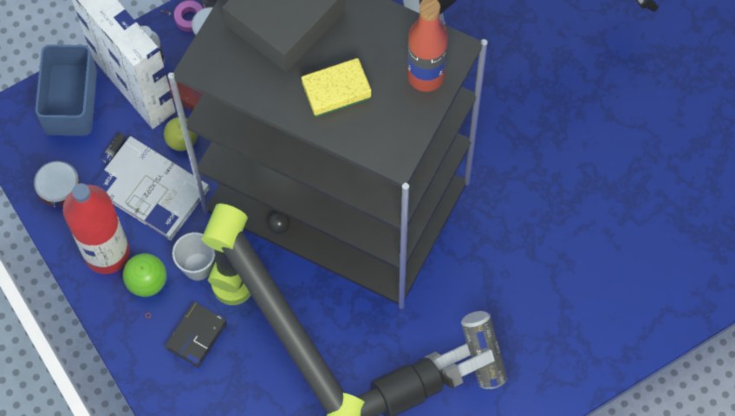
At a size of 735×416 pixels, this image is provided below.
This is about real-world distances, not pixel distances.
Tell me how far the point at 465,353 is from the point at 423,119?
542mm

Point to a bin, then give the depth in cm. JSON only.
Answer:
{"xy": [66, 89], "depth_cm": 346.0}

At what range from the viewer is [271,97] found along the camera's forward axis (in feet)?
9.161

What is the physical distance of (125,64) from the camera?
10.600 ft

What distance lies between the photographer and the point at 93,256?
3.235 metres

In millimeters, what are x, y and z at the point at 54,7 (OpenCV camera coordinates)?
(-766, -491, 4273)

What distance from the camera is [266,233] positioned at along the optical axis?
10.942 feet

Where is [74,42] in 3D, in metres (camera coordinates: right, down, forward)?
(-0.711, -0.400, 4.238)

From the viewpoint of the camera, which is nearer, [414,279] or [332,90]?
[332,90]

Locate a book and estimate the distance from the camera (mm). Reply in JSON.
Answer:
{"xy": [150, 187], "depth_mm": 3362}

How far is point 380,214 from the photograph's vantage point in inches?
115.26

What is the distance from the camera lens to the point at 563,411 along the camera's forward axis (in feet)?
10.558

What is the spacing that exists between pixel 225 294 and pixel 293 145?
42.1 cm

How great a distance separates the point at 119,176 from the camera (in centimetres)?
337.1

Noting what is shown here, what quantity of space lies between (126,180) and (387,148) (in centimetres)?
78.6

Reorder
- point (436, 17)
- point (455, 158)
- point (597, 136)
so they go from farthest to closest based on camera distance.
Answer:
1. point (597, 136)
2. point (455, 158)
3. point (436, 17)

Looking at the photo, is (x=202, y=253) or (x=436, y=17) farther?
(x=202, y=253)

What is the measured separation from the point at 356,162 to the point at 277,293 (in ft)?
1.188

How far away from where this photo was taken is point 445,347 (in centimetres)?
326.4
